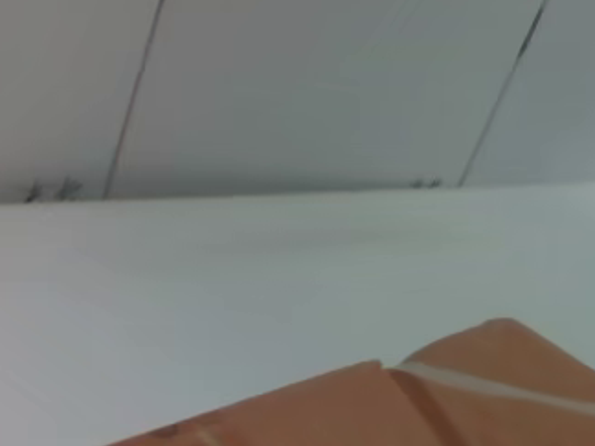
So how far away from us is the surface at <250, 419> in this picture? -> Roughly 484 mm.
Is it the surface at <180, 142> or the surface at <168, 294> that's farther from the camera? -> The surface at <180, 142> is further.
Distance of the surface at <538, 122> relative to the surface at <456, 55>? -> Around 143 mm, point to point.
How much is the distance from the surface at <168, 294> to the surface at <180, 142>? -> Roughly 140 mm in a straight line.
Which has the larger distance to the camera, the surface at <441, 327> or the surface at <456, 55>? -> The surface at <456, 55> is further away.
